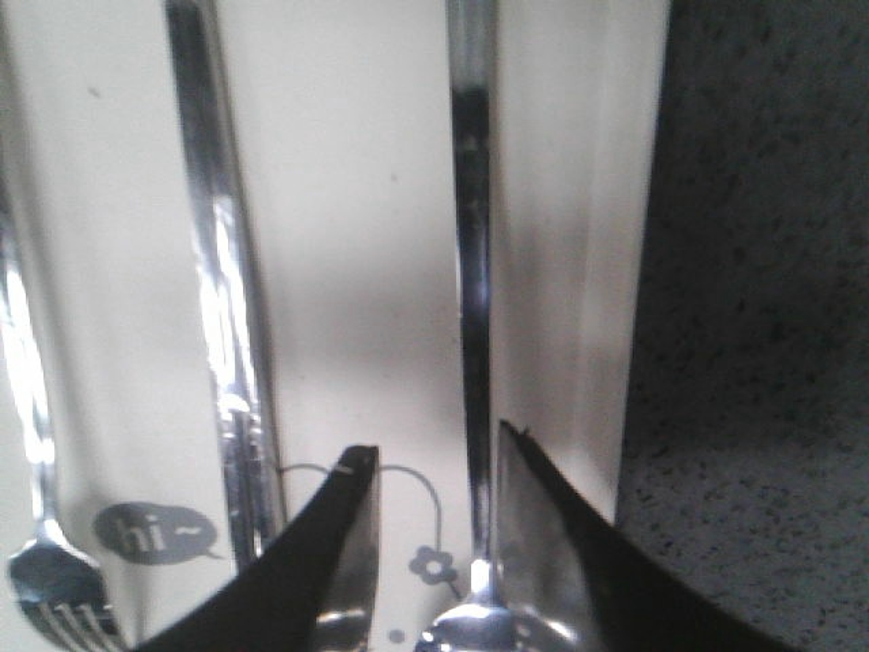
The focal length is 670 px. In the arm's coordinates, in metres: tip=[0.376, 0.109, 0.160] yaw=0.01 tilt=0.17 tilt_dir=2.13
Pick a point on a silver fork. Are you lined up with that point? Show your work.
Silver fork: at (59, 584)
Going straight down, the gripper lands at: (461, 408)
Offset right in the picture: about -0.094 m
Offset up in the picture: about -0.039 m
Picture right, in the arm's axes = (cos(yaw), sin(yaw)) = (cos(0.01), sin(0.01)) = (1.000, 0.010)
Picture up, in the arm's axes = (-sin(yaw), cos(yaw)) = (-0.010, 1.000)
Move = offset right * picture right + offset up * picture up = -0.094 * (1.000, 0.010) + (-0.039) * (-0.010, 1.000) = (-0.094, -0.040) m
Target = tip + move = (0.376, 0.109) + (-0.094, -0.040) = (0.282, 0.069) m
Distance to move = sqrt((-0.094)^2 + (-0.040)^2) = 0.102 m
Lined up (within 0.02 m)? 0.102 >= 0.02, so no
